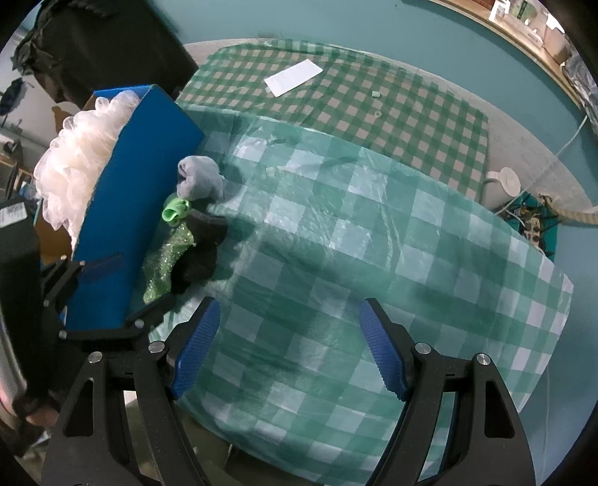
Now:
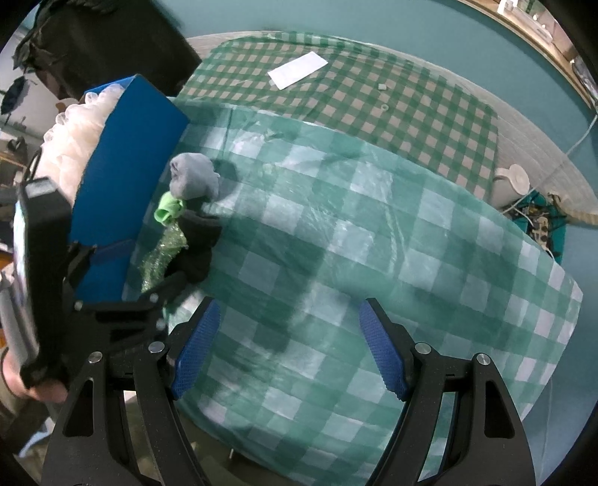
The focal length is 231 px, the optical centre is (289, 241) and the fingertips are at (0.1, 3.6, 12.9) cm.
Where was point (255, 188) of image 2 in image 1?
[258, 190]
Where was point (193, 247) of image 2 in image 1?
[200, 244]
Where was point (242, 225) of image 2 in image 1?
[246, 225]
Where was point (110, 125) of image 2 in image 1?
[124, 137]
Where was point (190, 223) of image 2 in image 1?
[197, 221]
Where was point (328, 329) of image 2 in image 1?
[330, 322]
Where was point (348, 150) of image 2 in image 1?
[345, 155]
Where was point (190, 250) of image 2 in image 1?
[197, 247]
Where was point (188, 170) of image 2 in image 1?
[196, 171]
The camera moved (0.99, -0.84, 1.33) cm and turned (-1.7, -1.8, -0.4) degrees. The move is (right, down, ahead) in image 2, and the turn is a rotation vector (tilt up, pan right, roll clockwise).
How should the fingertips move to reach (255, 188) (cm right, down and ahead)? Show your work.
In image 1: (258, 190)
Lens distortion: small
Without the rotation = (258, 190) rotated by (1.7, 1.8, 0.4) degrees = (266, 183)
Disparity in x = 266 − 255 = 11 px
Pixels from centre = 266 − 289 = -23 px
Depth = (focal length × move right − pixels from centre × move ahead) / disparity = (231 × 0.99 − (-23) × 1.33) / 11 = (228.69 − (-30.59)) / 11 = 259.28 / 11 = 23.6 cm
Right of the camera ≈ -3.6 cm
Down from the camera ≈ -5.5 cm
From the fingertips = (right, down, depth) − fingertips = (-3.6, -5.5, 23.6) − (0.1, 3.6, 12.9) = (-3.7, -9.1, 10.7) cm
Is that point where the fingertips would close? no
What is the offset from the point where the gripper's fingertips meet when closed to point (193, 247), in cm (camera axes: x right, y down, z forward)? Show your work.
In image 1: (200, 244)
Lens distortion: too large to triangulate
Estimated depth ≈ 20.4 cm
Right of the camera ≈ -9.1 cm
Down from the camera ≈ 0.5 cm
From the fingertips = (right, down, depth) − fingertips = (-9.1, 0.5, 20.4) − (0.1, 3.6, 12.9) = (-9.2, -3.1, 7.5) cm
Is that point where the fingertips would close? no
